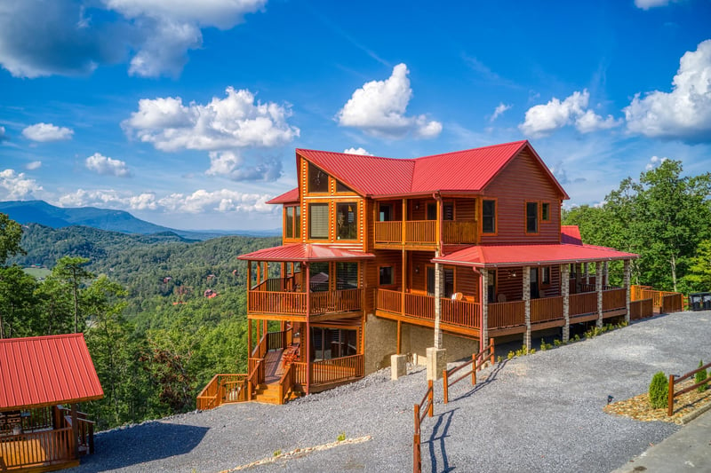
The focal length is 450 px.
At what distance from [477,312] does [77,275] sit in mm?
30322

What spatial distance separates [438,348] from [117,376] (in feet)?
98.6

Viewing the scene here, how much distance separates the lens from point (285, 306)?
63.9 feet

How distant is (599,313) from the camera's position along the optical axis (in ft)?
65.5

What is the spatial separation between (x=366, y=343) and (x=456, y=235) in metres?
6.64

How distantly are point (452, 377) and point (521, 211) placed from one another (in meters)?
9.32

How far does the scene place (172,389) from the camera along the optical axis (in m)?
35.8

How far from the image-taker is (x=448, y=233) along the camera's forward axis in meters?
18.6

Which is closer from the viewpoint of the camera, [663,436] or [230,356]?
[663,436]

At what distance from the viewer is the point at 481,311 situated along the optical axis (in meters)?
16.3

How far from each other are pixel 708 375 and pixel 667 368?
254 centimetres

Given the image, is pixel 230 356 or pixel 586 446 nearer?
pixel 586 446

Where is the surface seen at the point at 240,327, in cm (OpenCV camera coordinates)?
(-1612, 1269, 6247)

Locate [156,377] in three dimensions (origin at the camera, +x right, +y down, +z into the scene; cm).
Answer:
(-1606, 1142, 3606)

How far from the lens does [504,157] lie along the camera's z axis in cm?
2100

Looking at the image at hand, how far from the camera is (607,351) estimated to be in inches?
671

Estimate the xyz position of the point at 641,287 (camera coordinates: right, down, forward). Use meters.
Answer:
(16.66, 3.01, 26.02)

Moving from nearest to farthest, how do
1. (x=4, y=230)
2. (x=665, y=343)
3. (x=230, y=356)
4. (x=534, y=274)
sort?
(x=665, y=343)
(x=534, y=274)
(x=4, y=230)
(x=230, y=356)

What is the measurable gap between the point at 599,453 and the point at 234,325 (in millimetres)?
59958

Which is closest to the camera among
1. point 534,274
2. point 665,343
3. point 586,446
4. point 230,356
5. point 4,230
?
point 586,446

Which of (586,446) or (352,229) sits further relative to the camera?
(352,229)

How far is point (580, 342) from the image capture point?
1852 cm

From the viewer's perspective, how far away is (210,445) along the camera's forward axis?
13.8m
